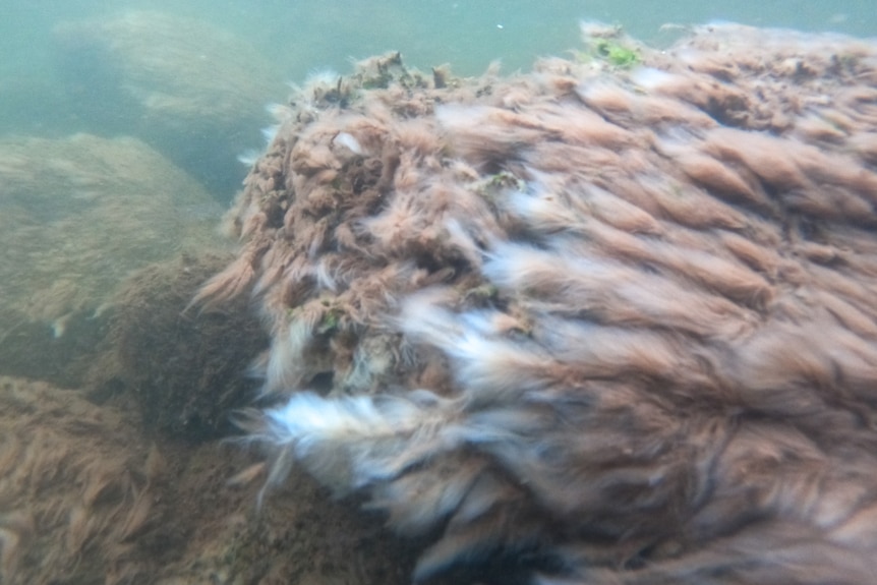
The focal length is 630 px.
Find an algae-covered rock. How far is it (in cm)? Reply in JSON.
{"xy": [170, 86], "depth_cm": 79.6}
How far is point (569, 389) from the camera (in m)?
0.207
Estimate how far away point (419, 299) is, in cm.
22.3
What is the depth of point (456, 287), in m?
0.223
